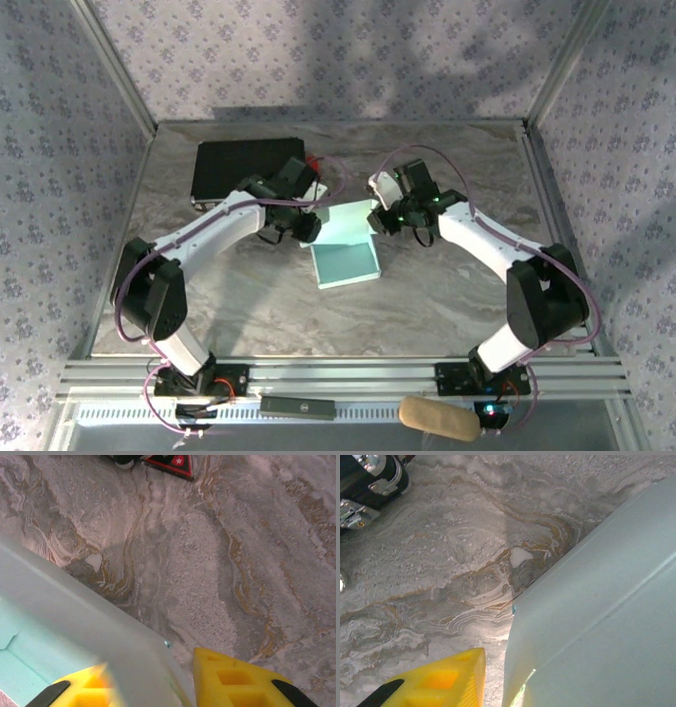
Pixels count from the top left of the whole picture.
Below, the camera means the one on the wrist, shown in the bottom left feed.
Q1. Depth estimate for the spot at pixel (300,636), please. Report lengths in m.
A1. Somewhere near 0.191m.

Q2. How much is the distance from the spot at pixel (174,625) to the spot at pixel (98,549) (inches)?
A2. The distance is about 4.7in.

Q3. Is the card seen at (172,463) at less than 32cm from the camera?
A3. Yes

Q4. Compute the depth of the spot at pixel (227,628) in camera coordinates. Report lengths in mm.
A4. About 199mm.

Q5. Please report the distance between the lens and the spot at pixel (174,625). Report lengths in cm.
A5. About 20.5cm from the camera.

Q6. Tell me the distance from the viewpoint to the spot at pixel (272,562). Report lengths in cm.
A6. I'd estimate 20.8cm.

